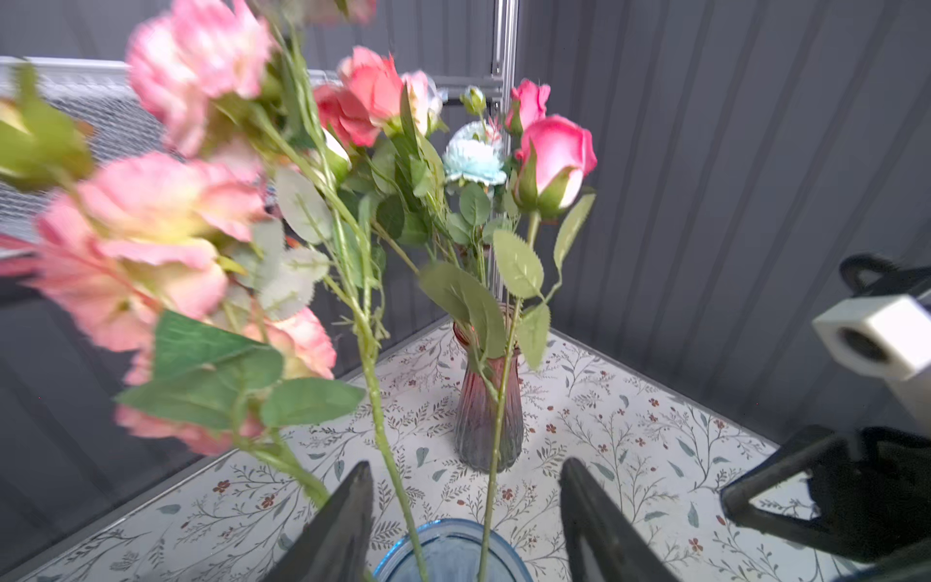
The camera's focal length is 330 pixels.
Q1. Straight-line distance, gripper fingertips to the pink bloom at (298, 338)? In cm, please.
A1. 10.5

Q2. In order to align with the pink rose at (528, 98), should the arm translate left or right?
A2. right

Q3. From the tips of the fingers, how far is it to the blue vase at (451, 538)? In cm, please.
A3. 14.9

